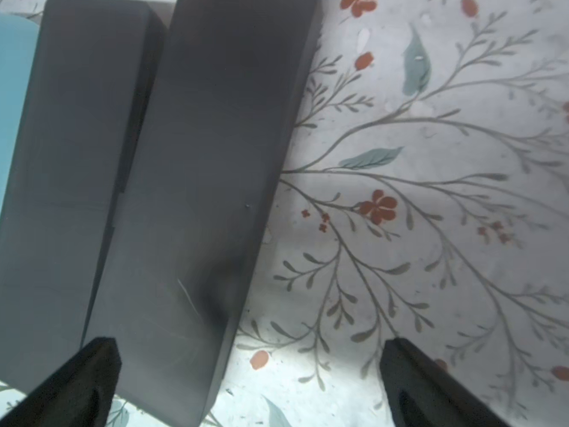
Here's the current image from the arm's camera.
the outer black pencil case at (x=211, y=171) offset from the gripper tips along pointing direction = 2.4 in
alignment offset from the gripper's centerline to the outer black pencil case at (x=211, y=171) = left 0.7 in and up 1.5 in
